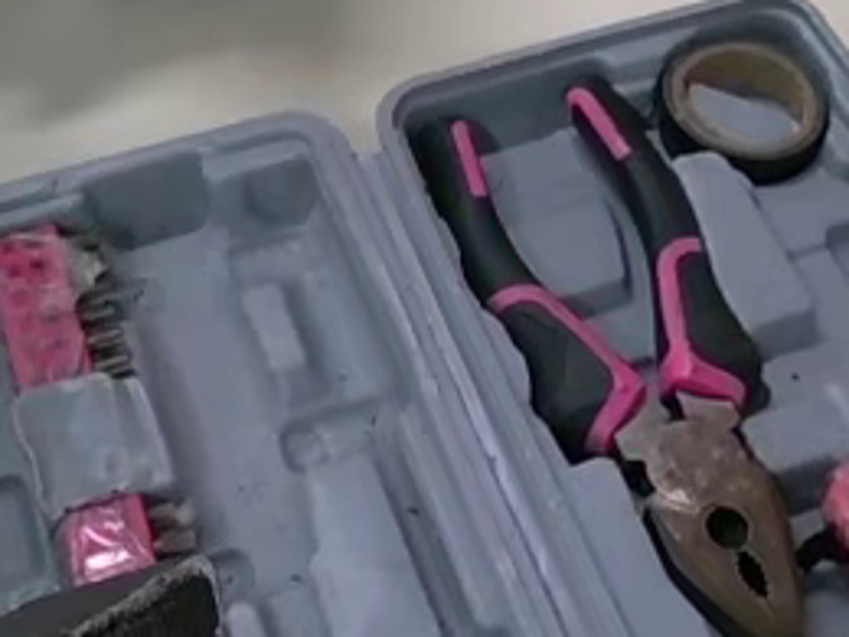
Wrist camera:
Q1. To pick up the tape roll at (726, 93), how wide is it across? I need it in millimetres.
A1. 43 mm.

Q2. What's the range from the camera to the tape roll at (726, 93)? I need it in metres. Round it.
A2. 0.33 m.

